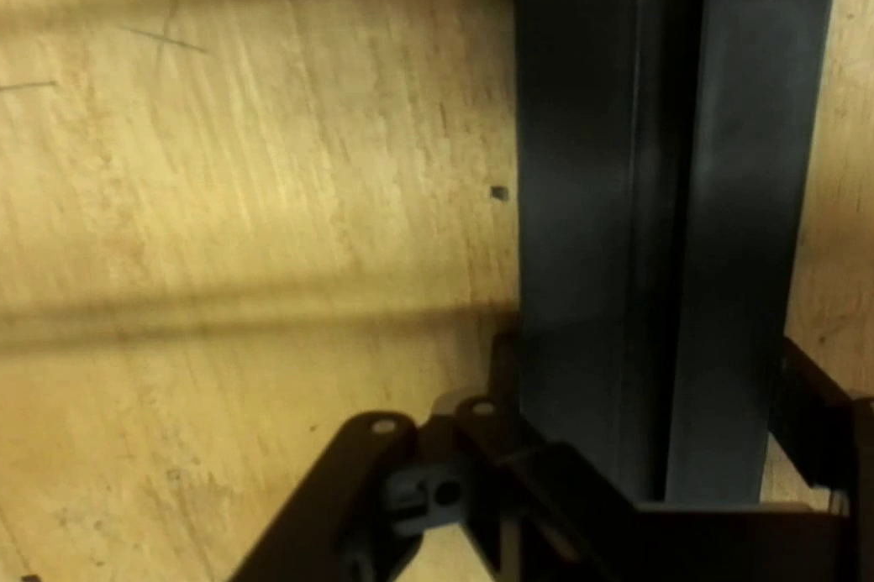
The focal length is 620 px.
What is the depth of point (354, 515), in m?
0.091
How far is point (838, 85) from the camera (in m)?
0.143
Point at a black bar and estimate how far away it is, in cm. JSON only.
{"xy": [767, 16], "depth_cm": 12.3}
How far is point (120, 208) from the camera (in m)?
0.156
